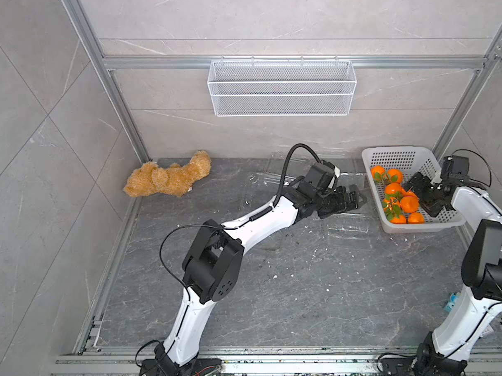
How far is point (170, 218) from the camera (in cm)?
105.9
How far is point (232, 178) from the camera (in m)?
1.17
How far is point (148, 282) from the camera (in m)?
0.91
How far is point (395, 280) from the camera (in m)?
0.92
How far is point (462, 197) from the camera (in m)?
0.68
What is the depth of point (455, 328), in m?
0.60
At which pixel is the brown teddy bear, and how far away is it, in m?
(151, 177), 0.988 m
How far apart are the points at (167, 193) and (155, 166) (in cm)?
10.4
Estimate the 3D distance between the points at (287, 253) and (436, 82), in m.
0.75
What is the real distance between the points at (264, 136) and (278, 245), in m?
0.44
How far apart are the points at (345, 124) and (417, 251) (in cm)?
51.1
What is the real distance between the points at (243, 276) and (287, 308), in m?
0.16
